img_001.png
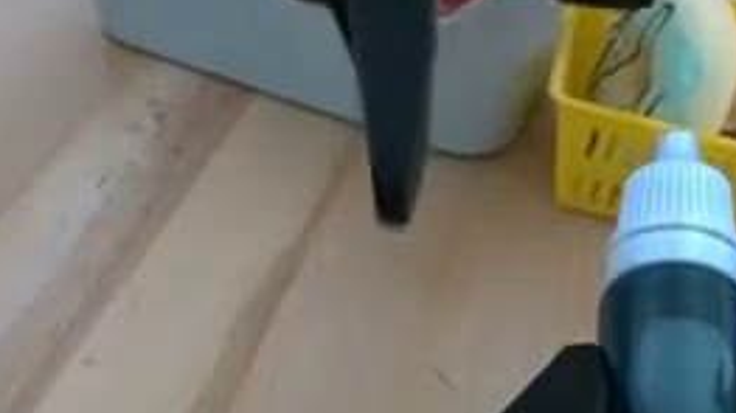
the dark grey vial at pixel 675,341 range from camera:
93 mm
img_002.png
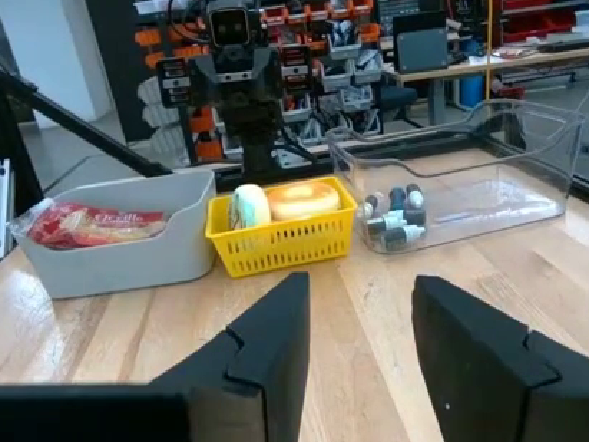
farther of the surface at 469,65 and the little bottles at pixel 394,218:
The surface at 469,65
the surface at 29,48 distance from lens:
4514 mm
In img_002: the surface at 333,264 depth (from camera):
480 mm
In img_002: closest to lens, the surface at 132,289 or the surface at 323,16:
The surface at 132,289
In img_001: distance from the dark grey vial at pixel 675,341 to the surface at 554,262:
237 mm
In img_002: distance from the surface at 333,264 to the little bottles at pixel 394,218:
79 mm
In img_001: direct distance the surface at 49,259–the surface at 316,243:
82 mm
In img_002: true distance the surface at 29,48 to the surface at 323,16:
3651 mm
